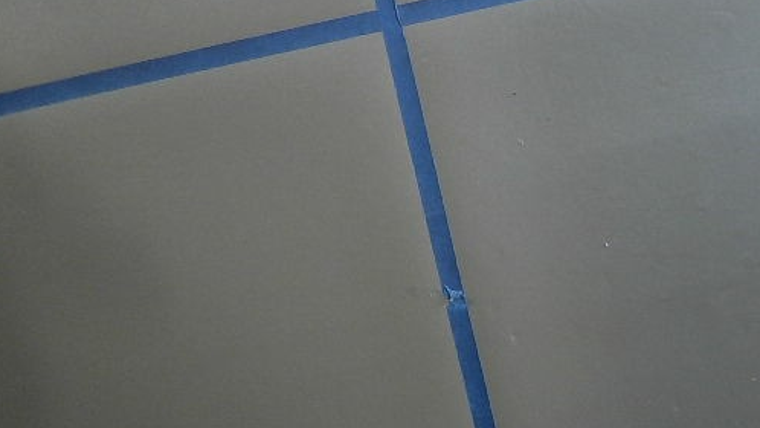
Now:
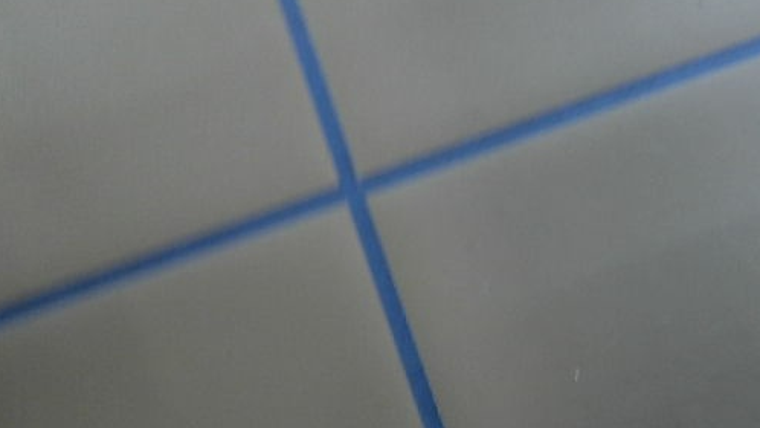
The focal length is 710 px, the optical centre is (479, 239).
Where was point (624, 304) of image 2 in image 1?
[665, 176]
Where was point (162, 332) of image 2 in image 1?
[169, 142]
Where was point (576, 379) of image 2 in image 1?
[603, 248]
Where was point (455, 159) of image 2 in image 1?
out of view
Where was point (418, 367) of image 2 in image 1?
[440, 214]
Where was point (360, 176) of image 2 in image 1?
[400, 1]
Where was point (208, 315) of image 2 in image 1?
[220, 130]
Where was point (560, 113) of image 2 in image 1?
out of view
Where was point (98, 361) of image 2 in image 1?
[97, 164]
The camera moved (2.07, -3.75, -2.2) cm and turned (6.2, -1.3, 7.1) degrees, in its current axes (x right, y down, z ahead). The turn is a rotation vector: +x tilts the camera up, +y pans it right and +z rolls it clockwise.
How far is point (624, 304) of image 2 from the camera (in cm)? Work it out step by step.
In image 1: (665, 176)
Lens distortion: small
Without the rotation = (665, 176) rotated by (-6.2, 1.3, -7.1) degrees = (677, 229)
Shift in y = 229 - 304 = -75 px
Pixels from centre = 229 - 239 = -10 px
Depth = (focal length * move down - pixels from centre * move ahead) / shift = (710 * (-3.75) - (-10) * (-2.2)) / (-75) = (-2662.5 - 22) / (-75) = -2684.5 / (-75) = 35.8 cm
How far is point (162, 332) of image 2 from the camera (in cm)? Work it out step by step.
In image 1: (169, 142)
Lens distortion: small
Without the rotation = (169, 142) rotated by (-6.2, 1.3, -7.1) degrees = (185, 257)
Shift in y = 257 - 332 = -75 px
Pixels from centre = 257 - 239 = 18 px
Depth = (focal length * move down - pixels from centre * move ahead) / shift = (710 * (-3.75) - 18 * (-2.2)) / (-75) = (-2662.5 - (-39.6)) / (-75) = -2622.9 / (-75) = 35.0 cm
